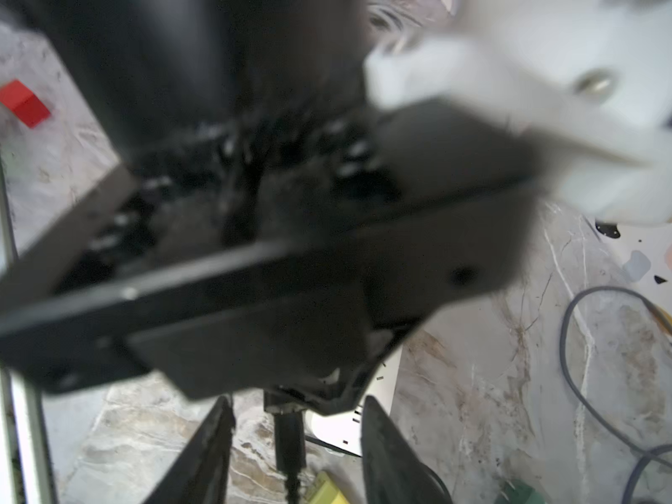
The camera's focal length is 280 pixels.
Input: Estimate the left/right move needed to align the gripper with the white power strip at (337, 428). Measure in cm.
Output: Close to 3.7 cm right.
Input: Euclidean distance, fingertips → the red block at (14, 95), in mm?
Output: The gap is 442 mm.
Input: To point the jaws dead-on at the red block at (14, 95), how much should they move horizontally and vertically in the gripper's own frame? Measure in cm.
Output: You'd move 32.0 cm left and 9.1 cm up.
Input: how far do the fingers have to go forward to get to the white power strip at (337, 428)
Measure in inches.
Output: 4.1 in ahead.
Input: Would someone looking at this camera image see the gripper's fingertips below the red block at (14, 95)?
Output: Yes.
